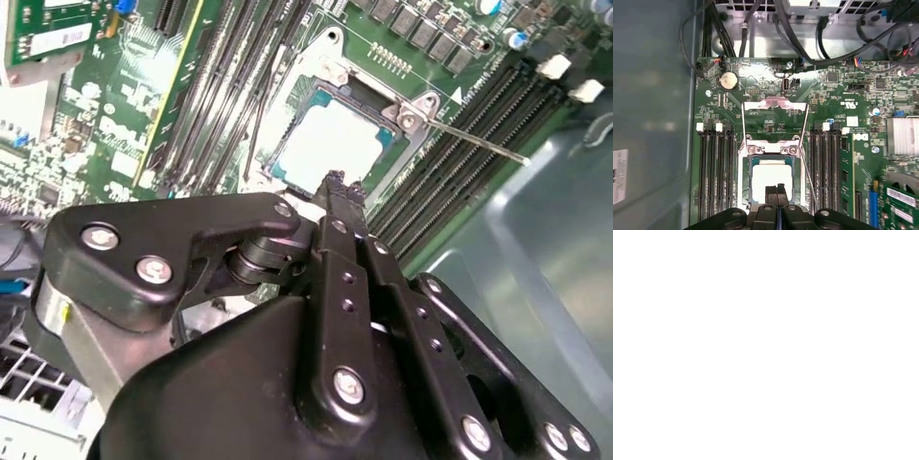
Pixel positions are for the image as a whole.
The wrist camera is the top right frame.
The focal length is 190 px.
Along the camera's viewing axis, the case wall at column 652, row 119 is 0.140m out.
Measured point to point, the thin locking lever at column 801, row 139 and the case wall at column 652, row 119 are 0.146m apart.
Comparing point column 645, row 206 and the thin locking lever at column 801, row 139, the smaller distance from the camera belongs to point column 645, row 206.
